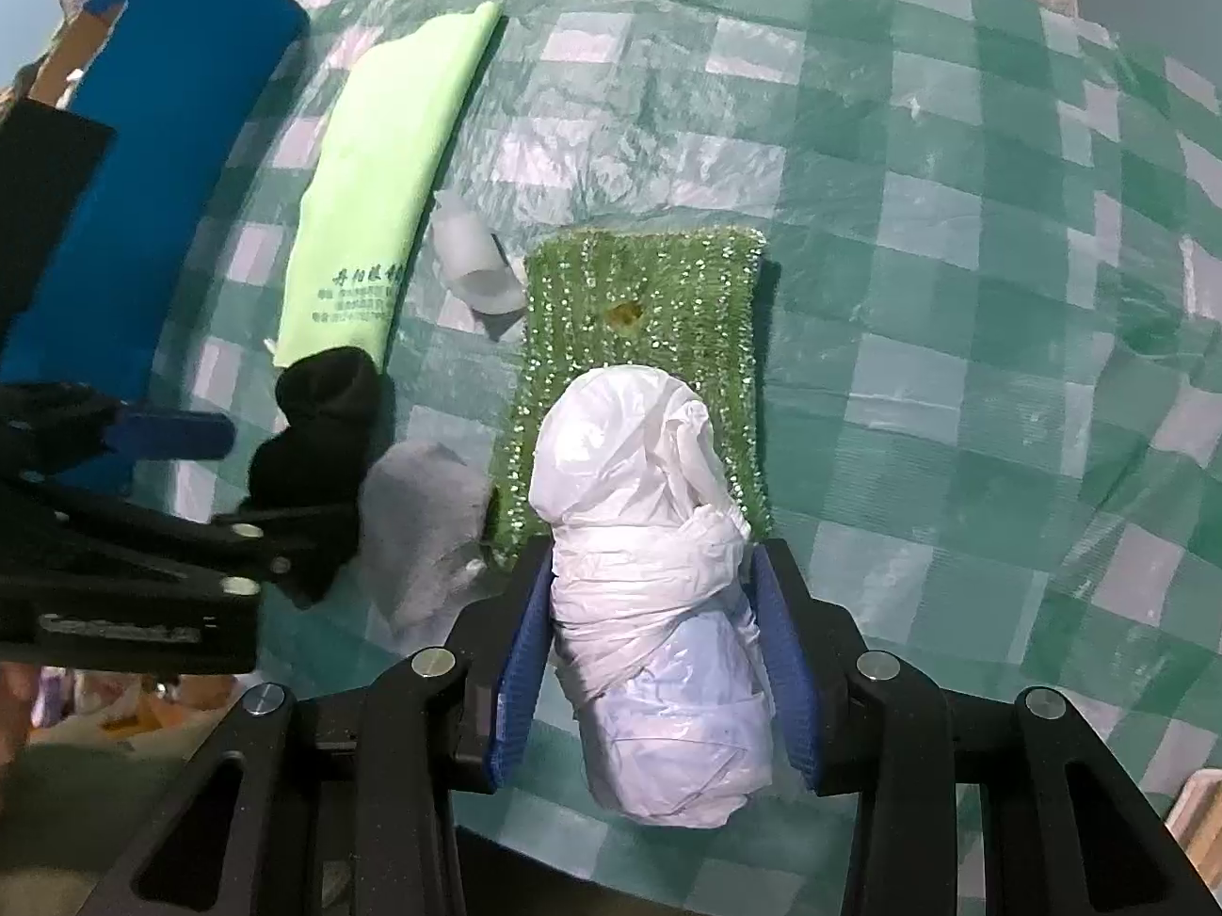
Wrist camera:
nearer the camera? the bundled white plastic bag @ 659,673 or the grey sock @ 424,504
The bundled white plastic bag, I think.
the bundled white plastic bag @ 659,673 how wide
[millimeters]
36 mm, roughly.
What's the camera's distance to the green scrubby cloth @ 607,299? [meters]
That's 0.171 m.
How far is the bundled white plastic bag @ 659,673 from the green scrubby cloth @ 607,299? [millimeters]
The distance is about 111 mm.
